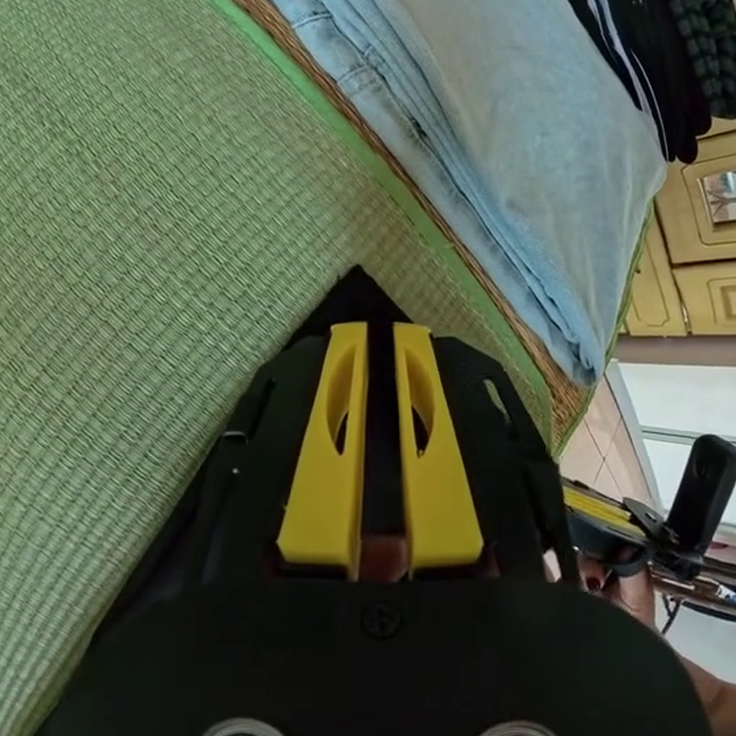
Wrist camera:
Measured in 3D, the distance from the point at (381, 301) to the point at (583, 328) is 19.0 centimeters.
The distance from the camera to the point at (381, 301) is 21.5 centimeters.
Between the point at (666, 295) and the point at (583, 328), the nearer to the camera turns out to be the point at (583, 328).
Of the pair the point at (132, 411) and the point at (476, 500), the one farther out is the point at (132, 411).
The point at (171, 456) appears at a camera distance of 16.8 centimeters.
Seen from the camera, the point at (274, 74) lies at a depth of 17.6 centimeters.
